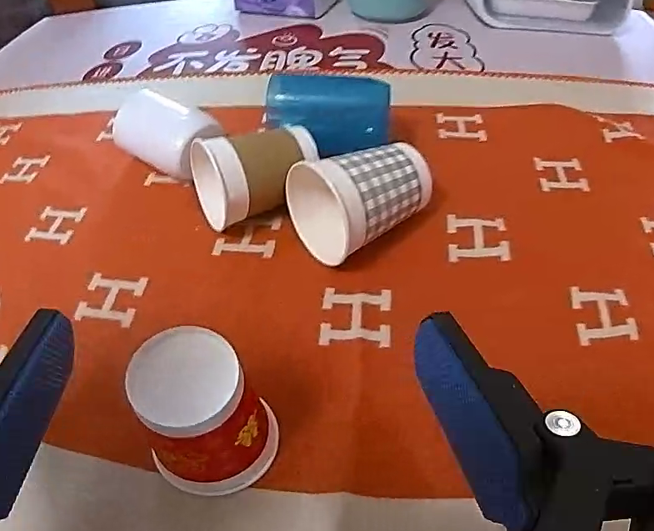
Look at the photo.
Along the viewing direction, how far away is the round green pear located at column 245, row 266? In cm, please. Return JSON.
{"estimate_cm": null}

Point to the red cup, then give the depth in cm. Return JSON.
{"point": [206, 413], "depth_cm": 21.3}

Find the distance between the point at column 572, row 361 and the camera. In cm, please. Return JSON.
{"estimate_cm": 30.4}

